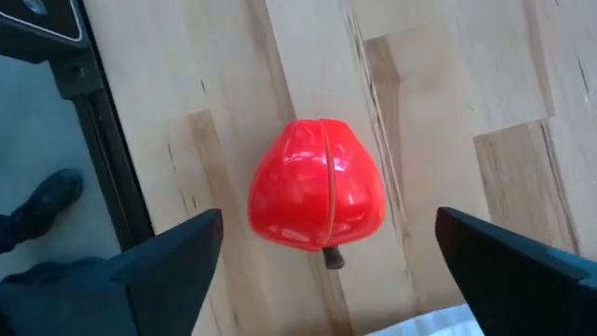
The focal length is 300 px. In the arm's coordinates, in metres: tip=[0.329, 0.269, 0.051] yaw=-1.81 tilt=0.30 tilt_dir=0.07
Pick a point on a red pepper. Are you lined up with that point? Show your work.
Red pepper: pixel (316, 197)
Where the gripper would land: (330, 213)
Error right in the picture ≈ -0.006 m
Error up in the picture ≈ 0.007 m
Picture right, in the arm's axes = (cos(yaw), sin(yaw)) = (cos(-1.81), sin(-1.81)) = (-0.237, -0.972)
Picture up, in the arm's axes = (-sin(yaw), cos(yaw)) = (0.972, -0.237)
Move = error right × picture right + error up × picture up = -0.006 × (-0.237, -0.972) + 0.007 × (0.972, -0.237) = (0.008, 0.004) m
New position = tip + move = (0.329, 0.269) + (0.008, 0.004) = (0.337, 0.273) m
Distance to move = √(0.008² + 0.004²) = 0.009 m
Lined up (within 0.02 m)? 0.009 < 0.02, so yes
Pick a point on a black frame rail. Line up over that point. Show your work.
Black frame rail: pixel (107, 168)
Where the gripper would land: (330, 213)
Error right in the picture ≈ -0.126 m
Error up in the picture ≈ 0.015 m
Picture right, in the arm's axes = (cos(yaw), sin(yaw)) = (cos(-1.81), sin(-1.81)) = (-0.237, -0.972)
Picture up, in the arm's axes = (-sin(yaw), cos(yaw)) = (0.972, -0.237)
Move = error right × picture right + error up × picture up = -0.126 × (-0.237, -0.972) + 0.015 × (0.972, -0.237) = (0.044, 0.119) m
New position = tip + move = (0.329, 0.269) + (0.044, 0.119) = (0.373, 0.388) m
Distance to move = √(0.044² + 0.119²) = 0.127 m
Already lined up (within 0.02 m)? 0.127 ≥ 0.02, so no
